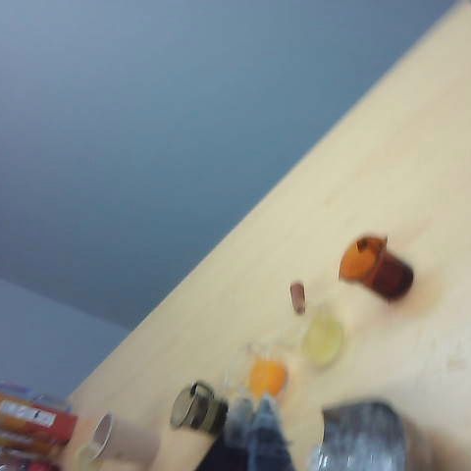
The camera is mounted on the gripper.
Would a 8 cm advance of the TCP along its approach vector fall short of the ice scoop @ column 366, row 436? Yes.
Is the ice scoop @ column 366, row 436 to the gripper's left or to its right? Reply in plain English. Right, no doubt.
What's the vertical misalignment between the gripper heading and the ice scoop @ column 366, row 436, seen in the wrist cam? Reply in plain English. Nudge it 27.2 cm down.
